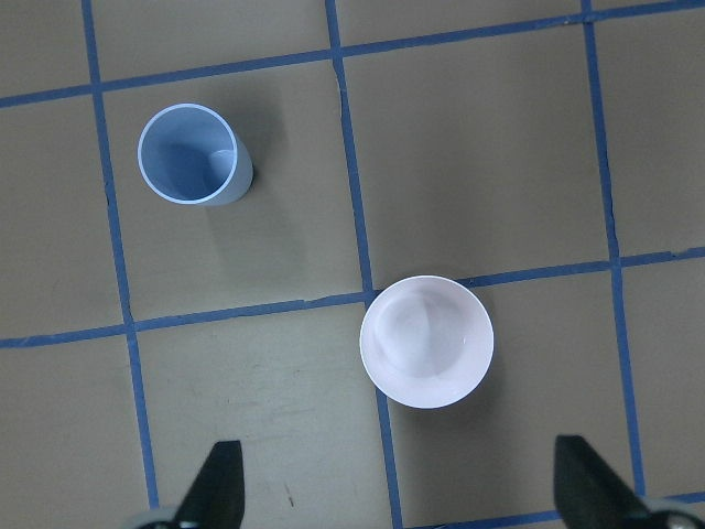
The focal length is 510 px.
camera to the point at (181, 164) distance pls
(in centimeters) Number only.

47.2

How far into the scene is the point at (405, 282), counting from the camera? (in centimeters) Number only.

47.6

At which pixel can you see the pink bowl, and how far away, in centimeters?

(426, 343), 50.4cm

